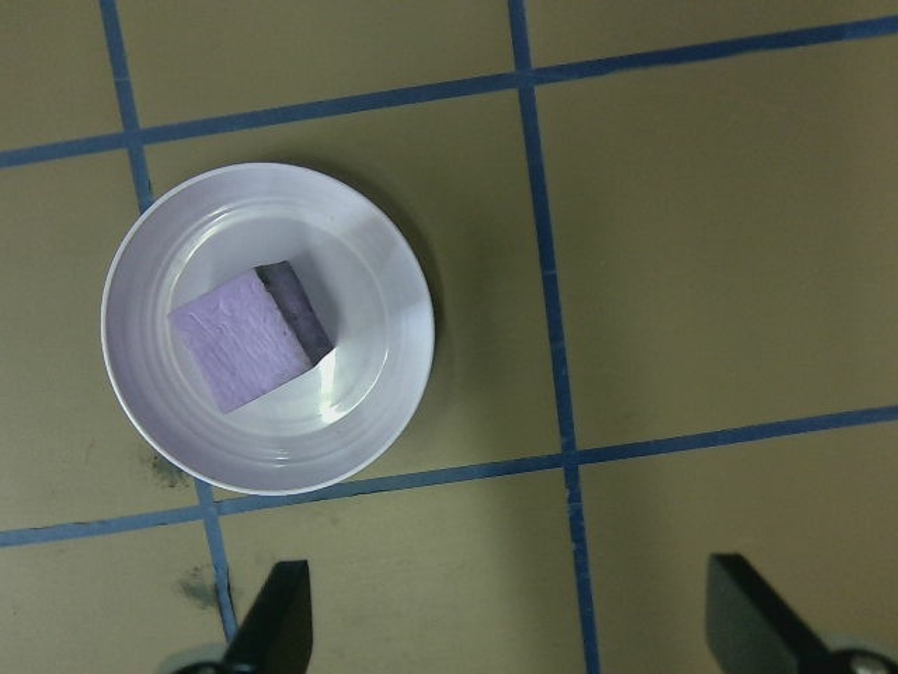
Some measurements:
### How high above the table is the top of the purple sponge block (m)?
0.062

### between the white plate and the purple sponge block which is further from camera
white plate

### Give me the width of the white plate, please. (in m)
0.197

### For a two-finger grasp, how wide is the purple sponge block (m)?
0.074

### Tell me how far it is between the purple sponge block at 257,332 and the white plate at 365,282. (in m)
0.080

